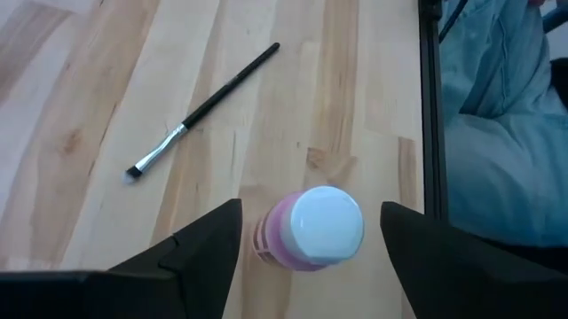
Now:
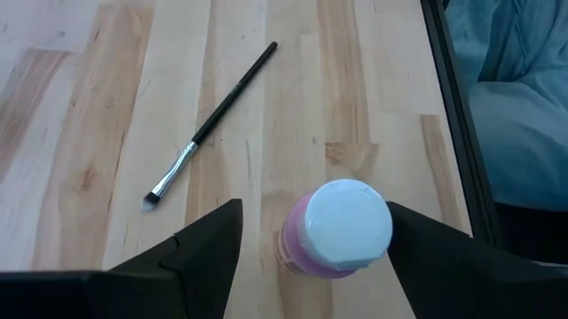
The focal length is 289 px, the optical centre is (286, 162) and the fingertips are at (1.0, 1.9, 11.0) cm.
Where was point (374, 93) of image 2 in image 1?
[362, 109]
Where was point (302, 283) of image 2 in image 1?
[264, 272]
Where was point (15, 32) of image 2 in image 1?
out of view
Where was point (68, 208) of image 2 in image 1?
[48, 168]
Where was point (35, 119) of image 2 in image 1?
[25, 73]
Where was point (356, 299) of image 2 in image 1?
[311, 293]
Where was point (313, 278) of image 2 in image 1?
[277, 268]
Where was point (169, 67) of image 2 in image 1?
[171, 47]
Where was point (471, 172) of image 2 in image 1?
[435, 201]
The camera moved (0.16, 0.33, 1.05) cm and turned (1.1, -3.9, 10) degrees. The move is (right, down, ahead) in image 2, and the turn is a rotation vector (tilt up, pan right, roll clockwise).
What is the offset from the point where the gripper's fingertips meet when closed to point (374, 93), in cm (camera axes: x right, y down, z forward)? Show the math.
Same point in image 1: (362, 109)
Lens distortion: small
Corrected for the turn = (362, 109) rotated by (-1.1, 3.9, -10) degrees = (373, 99)
Disparity in y = 99 - 93 = 6 px, too small to triangulate
Estimated depth ≈ 22.0 cm
Right of the camera = (x - centre x) × depth / focal length = (374 - 286) × 22.0 / 289 = 6.7 cm
Down from the camera = (y - centre y) × depth / focal length = (93 - 162) × 22.0 / 289 = -5.3 cm
From the fingertips = (right, down, depth) - fingertips = (6.7, -5.3, 22.0) - (1.0, 1.9, 11.0) = (5.7, -7.2, 11.0) cm
Between the fingers? no
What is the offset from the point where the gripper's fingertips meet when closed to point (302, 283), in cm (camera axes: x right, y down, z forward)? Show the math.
Same point in image 1: (264, 272)
Lens distortion: small
Corrected for the turn = (264, 272) rotated by (-1.1, 3.9, -10) degrees = (304, 279)
Disparity in y = 279 - 283 = -4 px, too small to triangulate
Estimated depth ≈ 16.8 cm
Right of the camera = (x - centre x) × depth / focal length = (302 - 286) × 16.8 / 289 = 0.9 cm
Down from the camera = (y - centre y) × depth / focal length = (283 - 162) × 16.8 / 289 = 7.0 cm
From the fingertips = (right, down, depth) - fingertips = (0.9, 7.0, 16.8) - (1.0, 1.9, 11.0) = (-0.1, 5.1, 5.8) cm
Between the fingers? no
